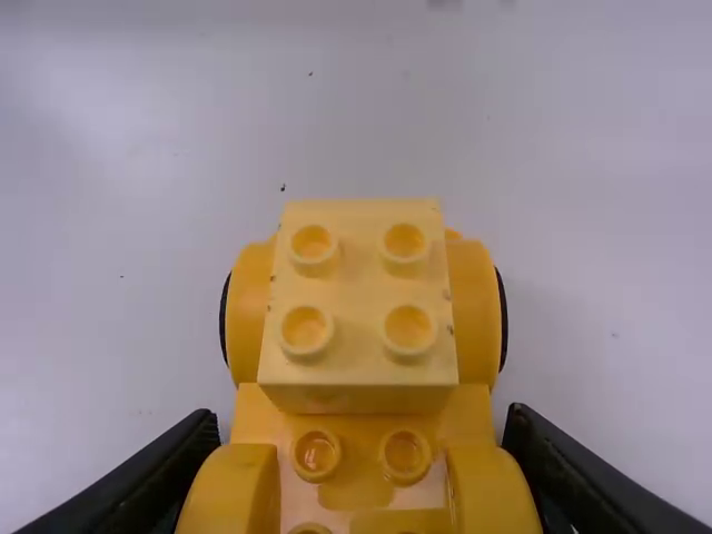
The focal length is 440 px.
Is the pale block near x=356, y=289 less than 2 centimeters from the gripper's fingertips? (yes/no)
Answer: no
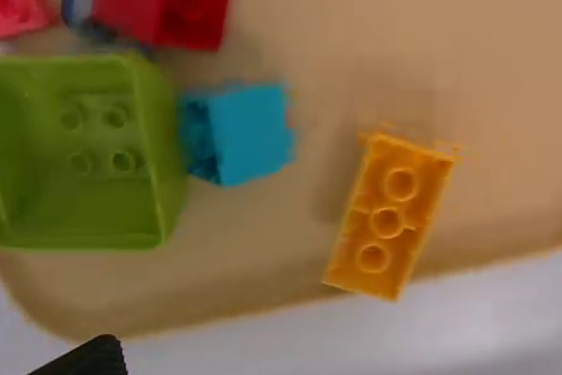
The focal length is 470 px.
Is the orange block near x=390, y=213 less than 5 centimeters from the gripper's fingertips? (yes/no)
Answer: no
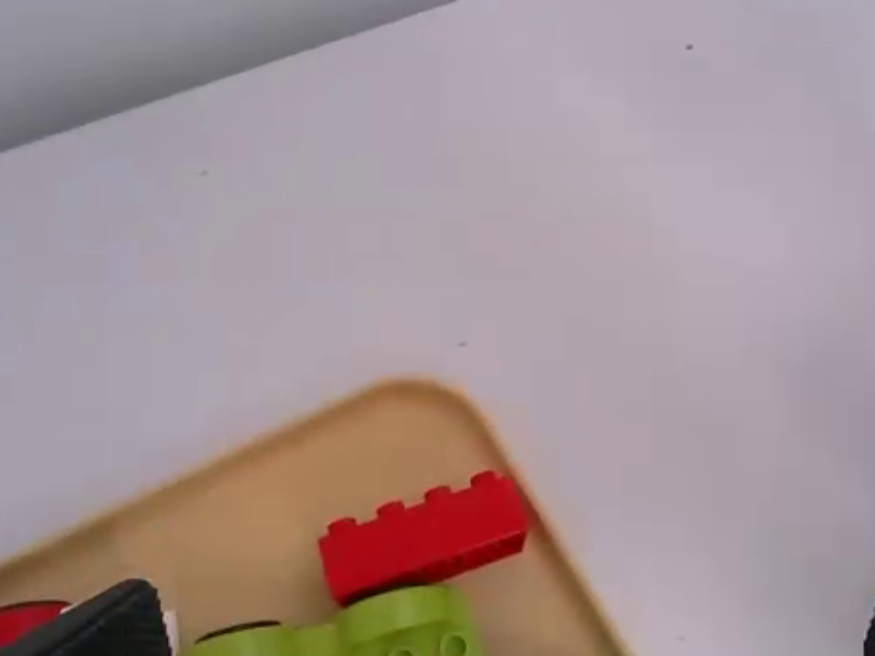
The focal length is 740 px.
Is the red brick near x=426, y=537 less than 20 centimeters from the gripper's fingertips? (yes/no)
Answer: yes
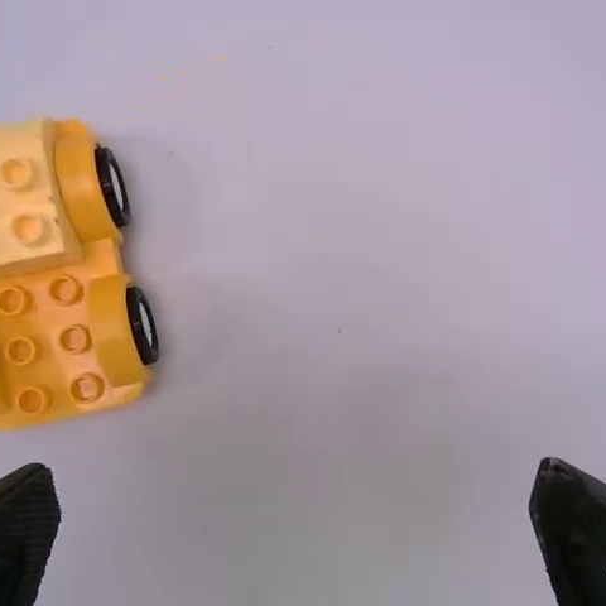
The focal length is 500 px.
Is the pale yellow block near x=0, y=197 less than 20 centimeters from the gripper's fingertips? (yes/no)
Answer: yes
